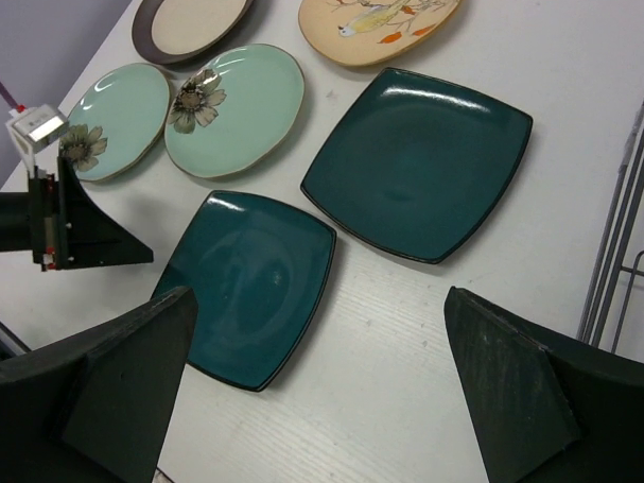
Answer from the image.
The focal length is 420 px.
Query: Point 190,253 and point 279,305: distance? Use cm.
Result: Roughly 12.8 centimeters.
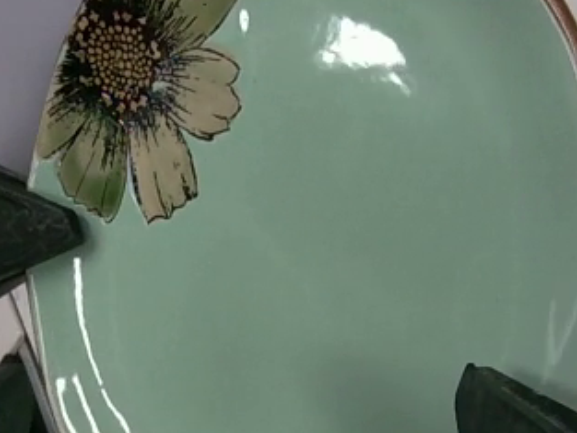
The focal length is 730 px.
Query: Point 209,218 and point 179,310: distance? Use cm.
Result: Roughly 2.9 centimeters.
